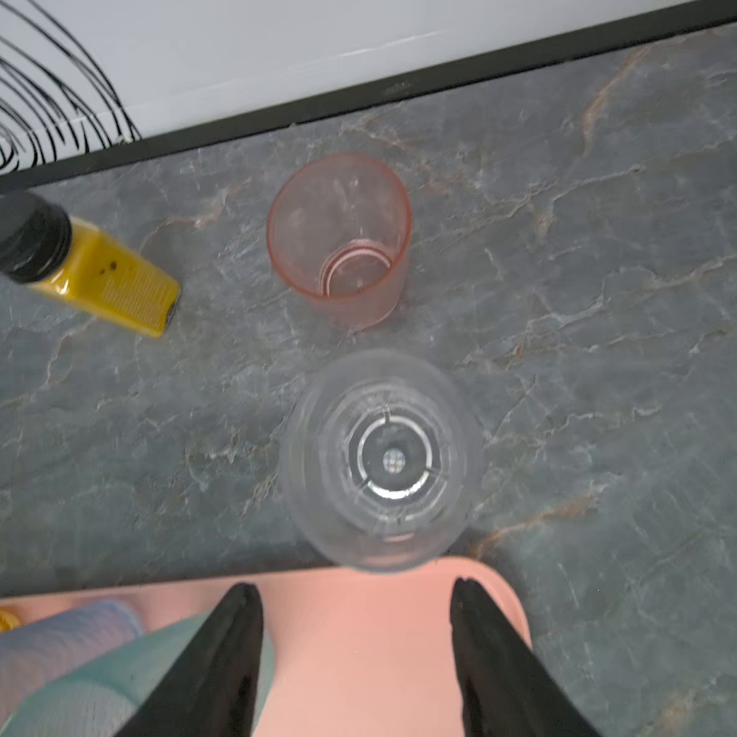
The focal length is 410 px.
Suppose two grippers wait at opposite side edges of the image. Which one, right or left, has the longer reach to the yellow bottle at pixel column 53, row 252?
right
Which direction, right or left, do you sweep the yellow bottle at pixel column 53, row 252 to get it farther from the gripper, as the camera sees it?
left
